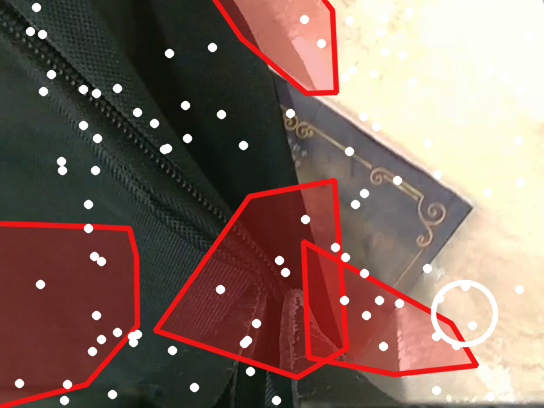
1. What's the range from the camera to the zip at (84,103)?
The estimated depth of the zip at (84,103) from the camera is 13.9 cm.
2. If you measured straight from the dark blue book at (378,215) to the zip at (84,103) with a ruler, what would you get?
The straight-line distance between the dark blue book at (378,215) and the zip at (84,103) is 10.9 cm.
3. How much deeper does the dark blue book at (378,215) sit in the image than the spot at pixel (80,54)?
The front-to-back separation from the spot at pixel (80,54) back to the dark blue book at (378,215) is 5.1 cm.
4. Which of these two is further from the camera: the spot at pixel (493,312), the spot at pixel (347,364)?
For the spot at pixel (493,312) versus the spot at pixel (347,364), the deeper object is the spot at pixel (493,312).
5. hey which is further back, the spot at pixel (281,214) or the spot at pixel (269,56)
Of the spot at pixel (281,214) and the spot at pixel (269,56), the one farther from the camera is the spot at pixel (269,56).
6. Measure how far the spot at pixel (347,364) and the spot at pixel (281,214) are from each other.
Between the spot at pixel (347,364) and the spot at pixel (281,214), the distance is 8.9 cm.
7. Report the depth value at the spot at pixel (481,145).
From the lens, the spot at pixel (481,145) is about 18.7 cm away.
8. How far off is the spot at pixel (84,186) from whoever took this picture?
From the lens, the spot at pixel (84,186) is about 20.0 cm away.
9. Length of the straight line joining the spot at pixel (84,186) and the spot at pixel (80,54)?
A string stretched from the spot at pixel (84,186) to the spot at pixel (80,54) would measure 7.8 cm.
